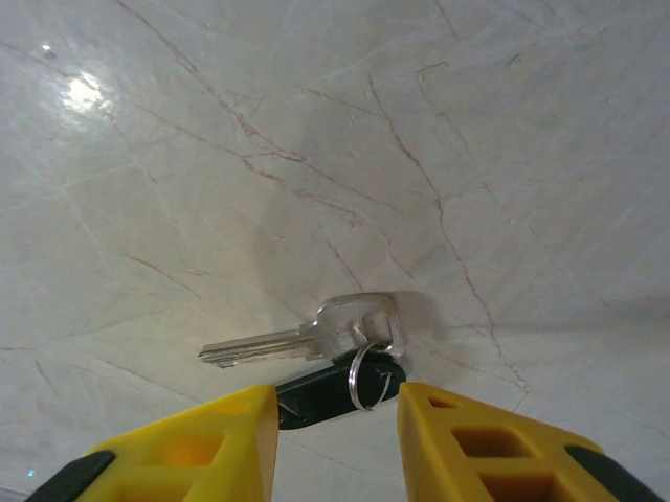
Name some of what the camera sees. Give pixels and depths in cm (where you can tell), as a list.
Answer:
- keys (335,361): 11.0 cm
- small split ring (366,374)

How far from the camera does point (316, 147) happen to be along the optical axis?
0.244 ft

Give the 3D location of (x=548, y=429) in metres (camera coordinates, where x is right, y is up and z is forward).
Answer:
(0.037, -0.030, 0.069)

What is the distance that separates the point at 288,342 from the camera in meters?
0.11

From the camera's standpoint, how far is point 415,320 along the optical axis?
103 mm

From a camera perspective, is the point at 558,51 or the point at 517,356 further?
the point at 517,356

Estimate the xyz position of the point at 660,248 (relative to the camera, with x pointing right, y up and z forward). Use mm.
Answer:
(74, 1, 91)

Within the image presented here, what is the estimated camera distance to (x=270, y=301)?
0.10 meters

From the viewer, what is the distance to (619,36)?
0.06 m

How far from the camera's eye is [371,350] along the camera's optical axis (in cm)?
10.7

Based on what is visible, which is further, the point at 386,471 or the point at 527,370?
the point at 386,471

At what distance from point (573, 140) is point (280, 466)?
5.47 inches

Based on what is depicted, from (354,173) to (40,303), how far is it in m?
0.08

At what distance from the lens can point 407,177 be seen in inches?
3.09

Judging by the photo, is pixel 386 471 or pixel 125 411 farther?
pixel 386 471

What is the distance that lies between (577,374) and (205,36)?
12.8cm

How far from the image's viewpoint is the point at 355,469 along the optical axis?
15.2 centimetres

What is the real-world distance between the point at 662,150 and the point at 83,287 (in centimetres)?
12.3
